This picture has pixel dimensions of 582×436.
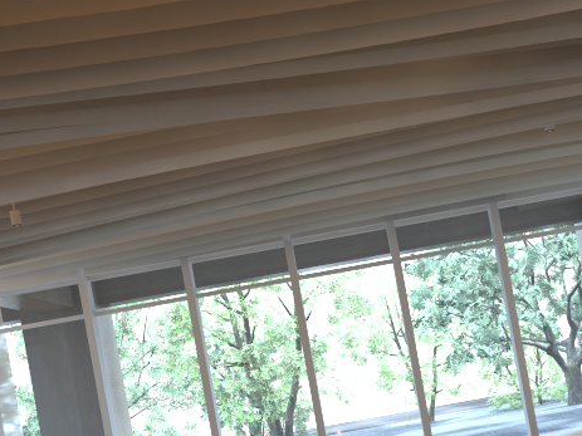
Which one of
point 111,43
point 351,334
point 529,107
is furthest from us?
point 351,334

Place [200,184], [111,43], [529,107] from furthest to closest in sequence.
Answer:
[200,184], [529,107], [111,43]

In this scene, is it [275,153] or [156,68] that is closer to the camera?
[156,68]

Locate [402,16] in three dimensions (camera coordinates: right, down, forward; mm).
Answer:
(656, -1159, 6681)

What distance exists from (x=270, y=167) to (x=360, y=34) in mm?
3728

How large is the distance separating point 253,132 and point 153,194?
1.92m

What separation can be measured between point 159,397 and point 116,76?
28.5ft

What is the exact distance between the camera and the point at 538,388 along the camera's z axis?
47.6 feet

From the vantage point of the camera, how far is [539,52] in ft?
27.1

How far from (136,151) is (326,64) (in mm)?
2546

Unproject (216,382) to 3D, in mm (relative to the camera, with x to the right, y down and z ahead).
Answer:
(-992, 2187, 14775)

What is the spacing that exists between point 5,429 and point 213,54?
24.5 feet

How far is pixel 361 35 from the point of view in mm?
6844

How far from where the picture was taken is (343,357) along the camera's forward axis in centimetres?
1473

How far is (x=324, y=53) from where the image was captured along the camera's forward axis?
683 cm

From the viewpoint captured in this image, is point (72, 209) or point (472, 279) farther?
point (472, 279)

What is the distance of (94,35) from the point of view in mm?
6440

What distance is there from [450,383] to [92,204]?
5912mm

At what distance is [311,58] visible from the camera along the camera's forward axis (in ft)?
23.6

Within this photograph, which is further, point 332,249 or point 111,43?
point 332,249

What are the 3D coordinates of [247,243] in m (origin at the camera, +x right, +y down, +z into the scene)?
(-0.56, 0.33, 14.42)

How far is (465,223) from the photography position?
14881 mm

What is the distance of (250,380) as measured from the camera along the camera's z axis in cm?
1476
